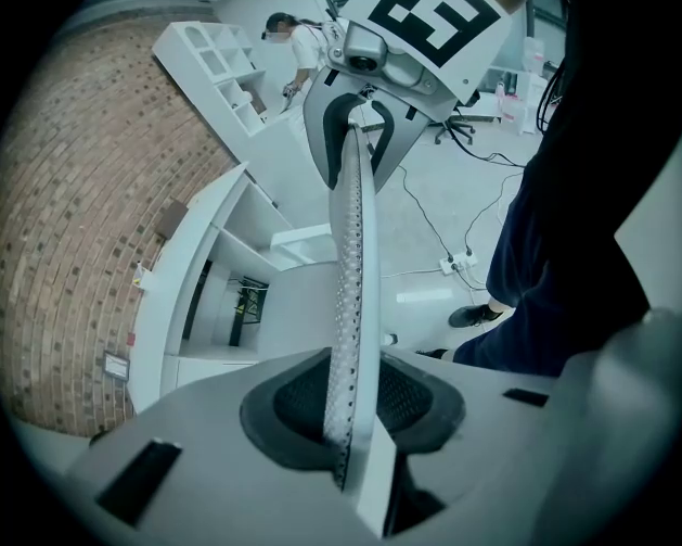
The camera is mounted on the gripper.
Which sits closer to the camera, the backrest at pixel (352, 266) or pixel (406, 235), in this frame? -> The backrest at pixel (352, 266).
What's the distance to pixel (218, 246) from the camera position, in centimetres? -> About 71.6 centimetres.
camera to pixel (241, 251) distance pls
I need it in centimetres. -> About 73.1 centimetres.
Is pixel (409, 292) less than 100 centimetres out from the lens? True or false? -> True.
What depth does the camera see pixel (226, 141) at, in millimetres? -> About 933 millimetres.
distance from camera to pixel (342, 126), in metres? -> About 0.128 metres.
